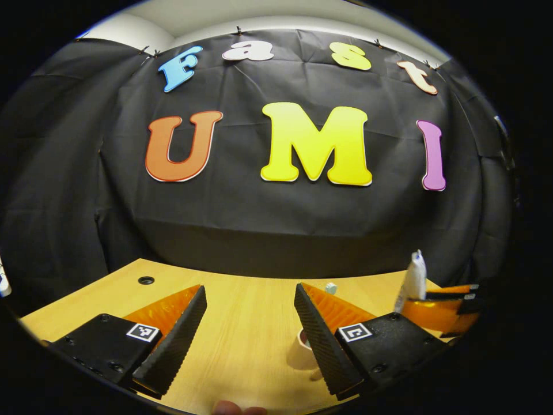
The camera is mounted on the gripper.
Question: How far from the camera would you say pixel (x=389, y=121) is? No need to be exact.
Answer: ~49cm

Question: What's the spatial distance between pixel (x=294, y=248) and pixel (x=305, y=210)? No need to be exact.
Answer: ~12cm

Question: Estimate how far from the lens pixel (x=382, y=319) is. No need to be exact.
Answer: ~7cm

